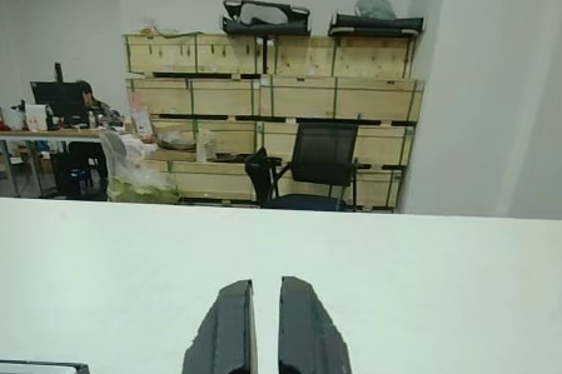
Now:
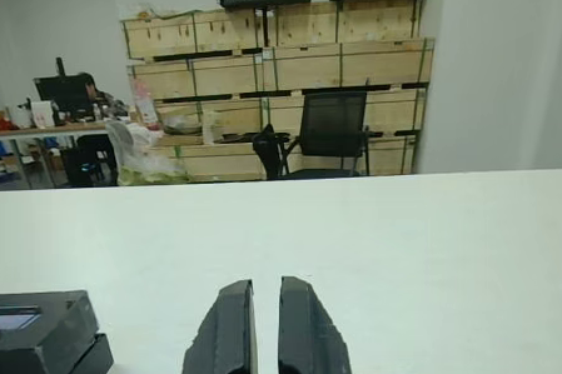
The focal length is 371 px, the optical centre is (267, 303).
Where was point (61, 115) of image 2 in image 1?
[55, 120]
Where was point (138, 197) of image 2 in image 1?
[131, 214]
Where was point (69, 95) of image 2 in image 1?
[65, 101]
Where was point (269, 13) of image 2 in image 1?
[270, 42]
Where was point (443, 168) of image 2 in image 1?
[427, 205]
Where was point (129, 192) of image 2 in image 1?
[122, 208]
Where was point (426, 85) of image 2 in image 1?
[414, 124]
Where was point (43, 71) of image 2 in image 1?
[40, 75]
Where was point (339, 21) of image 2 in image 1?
[336, 56]
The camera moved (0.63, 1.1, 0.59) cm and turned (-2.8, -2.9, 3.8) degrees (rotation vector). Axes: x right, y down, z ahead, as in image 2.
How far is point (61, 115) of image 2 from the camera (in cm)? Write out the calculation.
Match in image 1: (55, 120)
Lens distortion: small
With the camera's turn undone = (55, 120) rotated by (2.8, 2.9, -3.8) degrees = (62, 116)
Parallax in x = 62 - 61 = 1 px, too small to triangulate
Estimated depth ~ 394.4 cm
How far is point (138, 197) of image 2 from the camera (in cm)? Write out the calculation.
Match in image 1: (131, 214)
Lens distortion: small
With the camera's turn undone = (131, 214) rotated by (2.8, 2.9, -3.8) degrees = (144, 205)
Parallax in y = 205 - 197 = 8 px, too small to triangulate
Estimated depth ~ 62.7 cm
